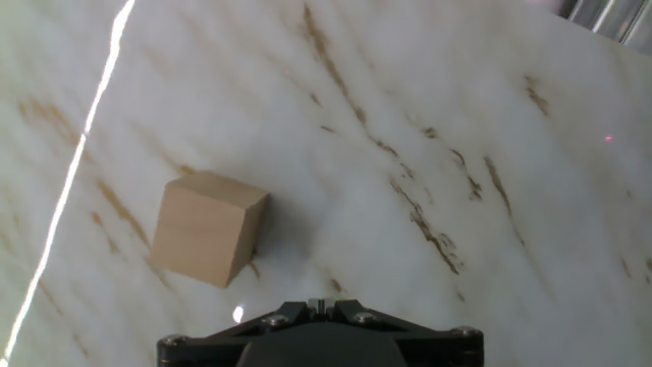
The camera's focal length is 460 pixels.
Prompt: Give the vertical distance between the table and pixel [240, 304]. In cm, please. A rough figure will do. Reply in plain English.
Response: Relative to the table, the height of pixel [240, 304] is 0 cm.

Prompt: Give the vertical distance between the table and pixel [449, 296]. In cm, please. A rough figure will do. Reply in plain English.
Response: Pixel [449, 296] is 0 cm above the table.

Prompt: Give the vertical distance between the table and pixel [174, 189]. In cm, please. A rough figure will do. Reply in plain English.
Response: Pixel [174, 189] is 6 cm above the table.

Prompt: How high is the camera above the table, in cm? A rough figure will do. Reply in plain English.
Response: The lens's height over the table is 33 cm.

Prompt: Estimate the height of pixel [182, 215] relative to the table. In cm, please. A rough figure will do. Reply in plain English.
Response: Relative to the table, the height of pixel [182, 215] is 6 cm.

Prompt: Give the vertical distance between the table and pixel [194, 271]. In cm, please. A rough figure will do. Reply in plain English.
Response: Pixel [194, 271] is 6 cm above the table.

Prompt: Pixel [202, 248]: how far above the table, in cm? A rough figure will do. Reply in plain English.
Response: Pixel [202, 248] is 6 cm above the table.

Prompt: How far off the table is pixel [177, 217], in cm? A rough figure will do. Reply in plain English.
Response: Pixel [177, 217] is 6 cm above the table.

